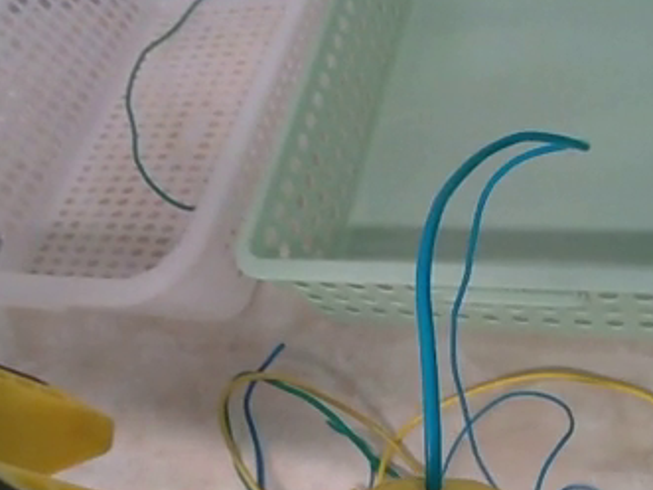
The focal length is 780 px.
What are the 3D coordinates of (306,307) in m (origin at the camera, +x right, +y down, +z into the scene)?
(-0.010, 0.035, 0.446)

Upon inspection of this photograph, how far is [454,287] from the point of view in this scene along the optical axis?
1.060 feet

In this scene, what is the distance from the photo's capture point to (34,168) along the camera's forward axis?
0.569m

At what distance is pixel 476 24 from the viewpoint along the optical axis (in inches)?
19.96

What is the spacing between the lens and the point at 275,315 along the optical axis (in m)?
0.452

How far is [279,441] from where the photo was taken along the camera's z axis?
40.9 cm

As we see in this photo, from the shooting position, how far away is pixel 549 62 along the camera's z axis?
46.6 centimetres

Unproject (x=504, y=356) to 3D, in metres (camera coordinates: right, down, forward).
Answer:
(0.089, 0.056, 0.381)

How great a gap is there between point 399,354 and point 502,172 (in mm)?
119

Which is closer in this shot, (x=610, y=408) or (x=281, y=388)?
(x=610, y=408)

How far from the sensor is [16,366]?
512 millimetres

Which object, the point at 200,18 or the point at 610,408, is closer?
the point at 610,408

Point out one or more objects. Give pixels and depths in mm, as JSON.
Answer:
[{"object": "pale green perforated basket", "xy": [529, 279], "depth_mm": 306}]

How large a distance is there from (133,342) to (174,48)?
0.249m

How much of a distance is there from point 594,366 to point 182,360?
0.233 meters

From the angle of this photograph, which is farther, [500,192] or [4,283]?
[500,192]

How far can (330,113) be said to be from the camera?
0.444 m

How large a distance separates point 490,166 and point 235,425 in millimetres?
201
